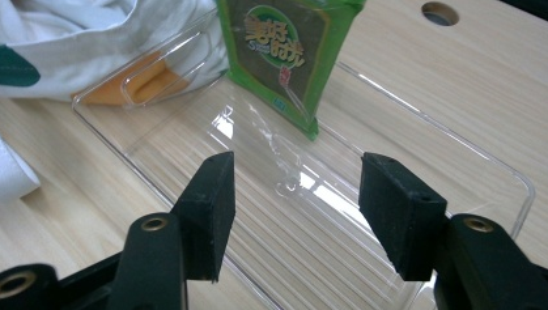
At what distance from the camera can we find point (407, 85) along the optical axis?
0.309 meters

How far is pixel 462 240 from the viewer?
62 millimetres

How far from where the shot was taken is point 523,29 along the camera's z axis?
1.195ft

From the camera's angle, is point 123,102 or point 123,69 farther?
point 123,102

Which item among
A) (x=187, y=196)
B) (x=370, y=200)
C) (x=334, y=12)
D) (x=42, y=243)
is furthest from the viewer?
(x=42, y=243)

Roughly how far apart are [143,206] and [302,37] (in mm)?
179

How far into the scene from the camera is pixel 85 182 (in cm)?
23.9

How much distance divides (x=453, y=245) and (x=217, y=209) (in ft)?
0.189

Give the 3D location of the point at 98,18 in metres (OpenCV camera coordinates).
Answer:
(-0.187, -0.145, 0.302)

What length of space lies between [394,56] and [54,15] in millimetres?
381

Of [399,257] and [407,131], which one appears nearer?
[399,257]

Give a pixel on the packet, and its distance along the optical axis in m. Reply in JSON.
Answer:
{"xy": [284, 45], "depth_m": 0.205}

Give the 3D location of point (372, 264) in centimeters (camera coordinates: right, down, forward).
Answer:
(7.6, 8.6, 22.0)

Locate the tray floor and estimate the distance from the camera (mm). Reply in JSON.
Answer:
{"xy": [161, 149], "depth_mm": 257}

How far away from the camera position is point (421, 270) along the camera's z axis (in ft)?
0.248

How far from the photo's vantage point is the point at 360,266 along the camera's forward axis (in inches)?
8.63

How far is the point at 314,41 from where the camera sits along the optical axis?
7.15 inches

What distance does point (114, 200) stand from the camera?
233 millimetres

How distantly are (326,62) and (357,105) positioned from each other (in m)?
0.120
